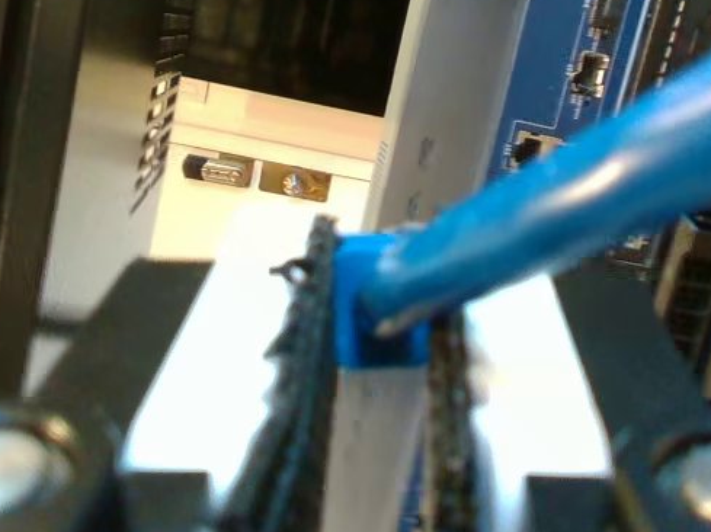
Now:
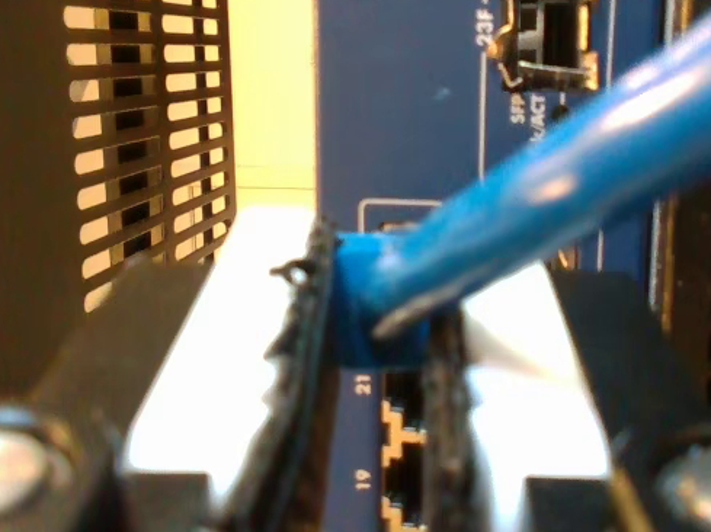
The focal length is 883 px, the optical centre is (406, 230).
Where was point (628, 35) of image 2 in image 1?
[613, 81]
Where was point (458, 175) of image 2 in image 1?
[549, 117]
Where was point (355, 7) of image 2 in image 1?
[529, 54]
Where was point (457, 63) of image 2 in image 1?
[558, 79]
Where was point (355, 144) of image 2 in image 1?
[517, 100]
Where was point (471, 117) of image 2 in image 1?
[558, 98]
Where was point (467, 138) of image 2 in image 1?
[555, 105]
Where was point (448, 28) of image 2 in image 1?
[558, 67]
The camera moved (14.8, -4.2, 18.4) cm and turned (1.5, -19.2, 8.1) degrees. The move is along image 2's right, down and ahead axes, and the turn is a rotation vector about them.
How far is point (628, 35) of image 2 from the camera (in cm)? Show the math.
Match in image 1: (613, 81)
Lens distortion: small
With the camera's turn undone = (613, 81) rotated by (-1.5, 19.2, -8.1) degrees = (936, 30)
Disparity in x = 936 - 628 = 308 px
Pixels from centre = 936 - 406 = 530 px
Depth = (focal length * move right - pixels from centre * move ahead) / disparity = (883 * 14.8 - 530 * 18.4) / 308 = (13068.4 - 9752) / 308 = 3316.4 / 308 = 10.8 cm
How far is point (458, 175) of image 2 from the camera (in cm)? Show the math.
Match in image 1: (549, 117)
Lens distortion: small
With the camera's turn undone = (549, 117) rotated by (-1.5, 19.2, -8.1) degrees = (862, 85)
Disparity in x = 862 - 458 = 404 px
Pixels from centre = 862 - 406 = 456 px
Depth = (focal length * move right - pixels from centre * move ahead) / disparity = (883 * 14.8 - 456 * 18.4) / 404 = (13068.4 - 8390.4) / 404 = 4678 / 404 = 11.6 cm
